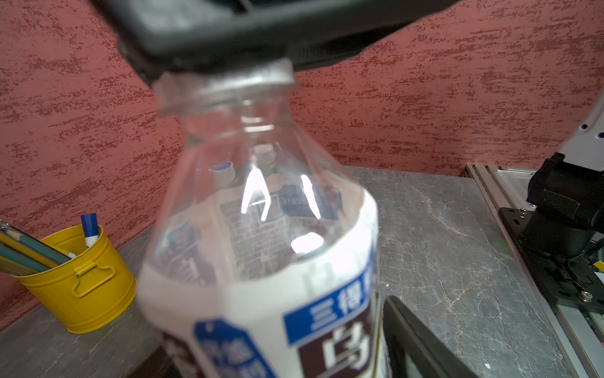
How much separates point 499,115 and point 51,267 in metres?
0.907

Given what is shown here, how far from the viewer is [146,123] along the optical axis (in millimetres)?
499

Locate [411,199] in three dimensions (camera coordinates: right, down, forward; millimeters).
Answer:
(267, 28, 507)

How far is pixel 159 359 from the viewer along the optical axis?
0.208ft

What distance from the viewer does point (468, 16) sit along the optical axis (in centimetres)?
48.5

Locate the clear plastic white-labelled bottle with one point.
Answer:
(261,229)

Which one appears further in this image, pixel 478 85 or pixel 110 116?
pixel 478 85

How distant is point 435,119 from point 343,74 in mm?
288

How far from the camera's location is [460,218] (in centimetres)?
43.8

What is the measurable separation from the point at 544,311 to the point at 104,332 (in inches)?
23.80

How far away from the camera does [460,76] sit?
536mm

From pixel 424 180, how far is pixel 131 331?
0.667 meters

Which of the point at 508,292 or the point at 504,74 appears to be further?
the point at 504,74

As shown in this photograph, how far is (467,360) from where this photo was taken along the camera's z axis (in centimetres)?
24.3

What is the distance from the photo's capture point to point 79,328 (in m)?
0.299

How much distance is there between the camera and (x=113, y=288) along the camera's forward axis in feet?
1.021

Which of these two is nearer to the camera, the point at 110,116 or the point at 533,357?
the point at 533,357

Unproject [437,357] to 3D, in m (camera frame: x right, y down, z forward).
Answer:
(0.039, 0.046, 0.061)
